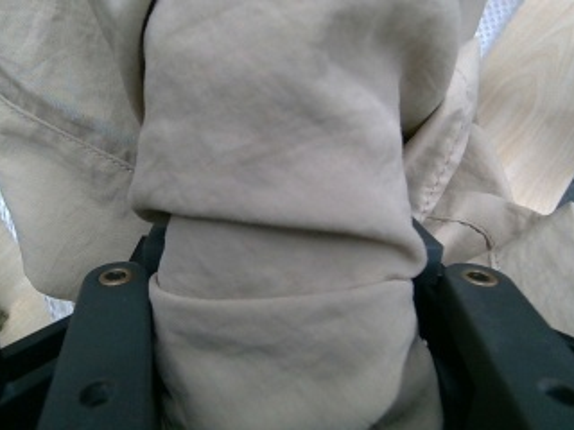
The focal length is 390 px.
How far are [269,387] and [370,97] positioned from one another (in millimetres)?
51

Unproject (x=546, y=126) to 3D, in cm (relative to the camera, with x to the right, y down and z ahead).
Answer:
(18.1, -6.2, 29.0)

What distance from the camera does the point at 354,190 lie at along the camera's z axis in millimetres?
64

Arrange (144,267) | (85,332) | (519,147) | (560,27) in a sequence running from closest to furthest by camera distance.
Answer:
(85,332) < (144,267) < (519,147) < (560,27)

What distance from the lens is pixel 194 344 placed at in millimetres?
63

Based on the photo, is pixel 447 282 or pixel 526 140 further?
pixel 526 140

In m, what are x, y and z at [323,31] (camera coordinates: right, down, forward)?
(0.006, -0.029, 0.063)

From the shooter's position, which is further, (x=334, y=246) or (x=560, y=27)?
(x=560, y=27)

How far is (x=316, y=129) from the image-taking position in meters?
0.063

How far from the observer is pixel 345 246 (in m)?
0.065

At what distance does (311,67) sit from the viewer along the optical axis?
63 mm

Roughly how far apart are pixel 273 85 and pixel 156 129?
0.073ft

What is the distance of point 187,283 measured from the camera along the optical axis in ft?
0.216

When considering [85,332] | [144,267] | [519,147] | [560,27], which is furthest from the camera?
[560,27]

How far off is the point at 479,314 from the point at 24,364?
7.9cm

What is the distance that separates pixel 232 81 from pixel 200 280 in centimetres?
3.4

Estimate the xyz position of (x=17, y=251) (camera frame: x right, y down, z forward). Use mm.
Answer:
(-131, 18, 176)

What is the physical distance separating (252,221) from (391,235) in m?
0.023

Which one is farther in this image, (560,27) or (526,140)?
(560,27)

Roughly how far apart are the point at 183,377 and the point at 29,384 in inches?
1.06

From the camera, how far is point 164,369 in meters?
0.064

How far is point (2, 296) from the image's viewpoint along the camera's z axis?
0.552 feet

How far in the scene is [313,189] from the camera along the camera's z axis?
0.206 ft
